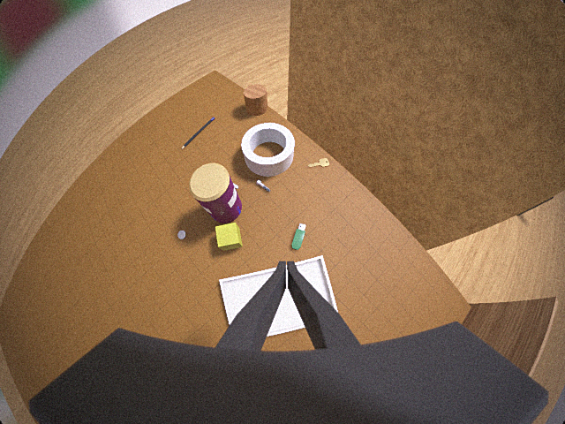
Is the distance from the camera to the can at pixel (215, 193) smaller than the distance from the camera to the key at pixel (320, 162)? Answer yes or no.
Yes.
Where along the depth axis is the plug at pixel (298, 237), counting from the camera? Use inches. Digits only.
15.8
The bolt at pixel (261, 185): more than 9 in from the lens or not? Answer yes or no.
Yes.
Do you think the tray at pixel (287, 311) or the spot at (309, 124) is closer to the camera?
tray at pixel (287, 311)
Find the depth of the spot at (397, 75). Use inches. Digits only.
19.3
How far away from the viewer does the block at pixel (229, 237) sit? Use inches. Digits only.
14.5
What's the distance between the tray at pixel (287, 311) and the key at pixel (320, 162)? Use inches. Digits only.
12.2
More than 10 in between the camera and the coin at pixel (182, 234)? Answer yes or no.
Yes.
